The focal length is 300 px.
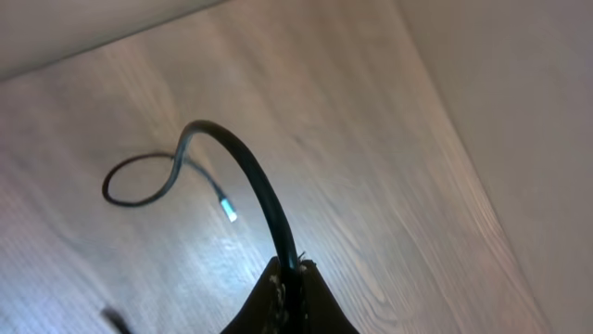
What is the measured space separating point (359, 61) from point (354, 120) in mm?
92

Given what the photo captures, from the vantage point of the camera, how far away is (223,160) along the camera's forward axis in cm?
38.5

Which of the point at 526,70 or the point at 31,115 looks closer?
the point at 31,115

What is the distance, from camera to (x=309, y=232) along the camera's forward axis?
16.33 inches

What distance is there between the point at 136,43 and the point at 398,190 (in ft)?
1.350

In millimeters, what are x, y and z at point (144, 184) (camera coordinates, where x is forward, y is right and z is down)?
(354, -181, 20)

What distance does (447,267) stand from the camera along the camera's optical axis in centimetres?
48.7

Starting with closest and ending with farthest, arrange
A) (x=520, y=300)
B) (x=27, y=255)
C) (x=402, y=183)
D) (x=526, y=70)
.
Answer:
(x=27, y=255) < (x=526, y=70) < (x=402, y=183) < (x=520, y=300)

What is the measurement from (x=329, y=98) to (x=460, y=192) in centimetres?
27.7

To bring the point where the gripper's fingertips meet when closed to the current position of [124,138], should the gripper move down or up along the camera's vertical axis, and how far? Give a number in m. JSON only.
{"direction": "up", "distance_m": 0.067}

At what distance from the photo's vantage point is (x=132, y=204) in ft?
1.143

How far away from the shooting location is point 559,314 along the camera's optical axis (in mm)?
516

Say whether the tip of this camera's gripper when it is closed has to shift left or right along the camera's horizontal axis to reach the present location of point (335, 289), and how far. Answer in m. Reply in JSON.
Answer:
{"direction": "right", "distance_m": 0.055}

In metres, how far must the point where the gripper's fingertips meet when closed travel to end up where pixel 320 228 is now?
0.330

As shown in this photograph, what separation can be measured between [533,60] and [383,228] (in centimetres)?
29.0

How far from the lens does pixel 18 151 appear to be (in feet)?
1.042

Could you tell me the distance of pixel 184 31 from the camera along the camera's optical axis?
0.380 meters

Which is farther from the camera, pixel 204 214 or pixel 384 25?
pixel 384 25

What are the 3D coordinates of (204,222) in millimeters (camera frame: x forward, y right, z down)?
(372, -115, 68)

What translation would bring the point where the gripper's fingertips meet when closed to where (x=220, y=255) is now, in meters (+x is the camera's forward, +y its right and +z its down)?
(0.280, -0.095, 0.076)

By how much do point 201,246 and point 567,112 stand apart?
478 millimetres

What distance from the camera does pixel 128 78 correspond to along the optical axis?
0.356 metres

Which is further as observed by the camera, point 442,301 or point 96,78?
point 442,301

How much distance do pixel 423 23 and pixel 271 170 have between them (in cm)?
33.1

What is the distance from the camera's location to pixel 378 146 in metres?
0.460

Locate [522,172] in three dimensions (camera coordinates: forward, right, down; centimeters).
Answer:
(44.8, 33.8, 0.7)

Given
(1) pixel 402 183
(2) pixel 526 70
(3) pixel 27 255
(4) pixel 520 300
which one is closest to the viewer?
(3) pixel 27 255
